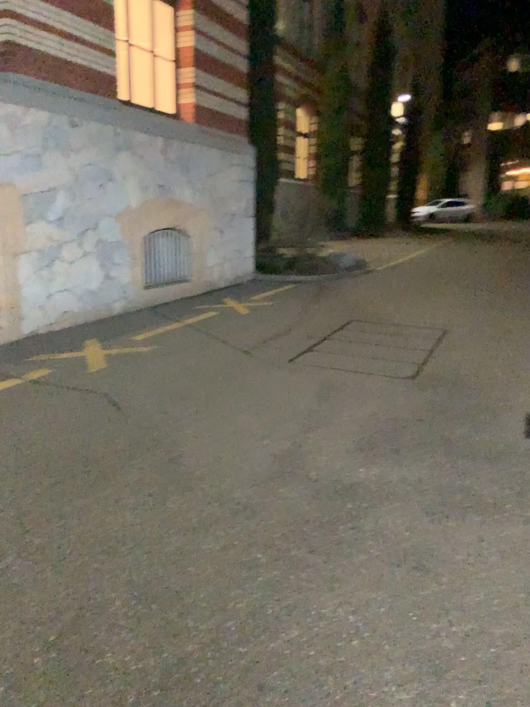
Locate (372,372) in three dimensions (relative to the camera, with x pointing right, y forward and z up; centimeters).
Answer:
(90, 484, -22)

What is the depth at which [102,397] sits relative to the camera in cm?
428

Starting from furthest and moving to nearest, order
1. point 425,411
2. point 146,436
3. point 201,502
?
1. point 425,411
2. point 146,436
3. point 201,502

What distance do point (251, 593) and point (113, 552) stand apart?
0.66 m

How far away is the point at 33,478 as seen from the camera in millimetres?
3168

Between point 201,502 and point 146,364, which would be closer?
point 201,502

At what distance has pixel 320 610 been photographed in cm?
220

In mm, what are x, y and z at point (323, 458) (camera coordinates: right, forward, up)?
(349, 3459, -665)

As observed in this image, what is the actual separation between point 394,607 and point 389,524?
59 cm

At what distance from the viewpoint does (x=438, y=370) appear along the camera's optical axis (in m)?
4.88

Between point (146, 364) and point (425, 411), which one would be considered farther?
point (146, 364)

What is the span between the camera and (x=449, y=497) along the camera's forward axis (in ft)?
9.96

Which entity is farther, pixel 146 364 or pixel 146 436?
pixel 146 364

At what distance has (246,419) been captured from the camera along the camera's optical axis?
3.97 metres

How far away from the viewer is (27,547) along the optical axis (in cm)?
256

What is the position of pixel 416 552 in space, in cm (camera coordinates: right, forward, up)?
(67, 257, -91)

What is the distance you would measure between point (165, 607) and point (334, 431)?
6.20 ft

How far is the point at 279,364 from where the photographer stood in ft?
16.3

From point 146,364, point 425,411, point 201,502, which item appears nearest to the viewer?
point 201,502

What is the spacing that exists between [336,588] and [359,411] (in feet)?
6.33

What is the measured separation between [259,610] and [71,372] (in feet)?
10.3

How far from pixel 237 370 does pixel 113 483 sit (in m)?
1.89

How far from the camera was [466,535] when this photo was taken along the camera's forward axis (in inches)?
106
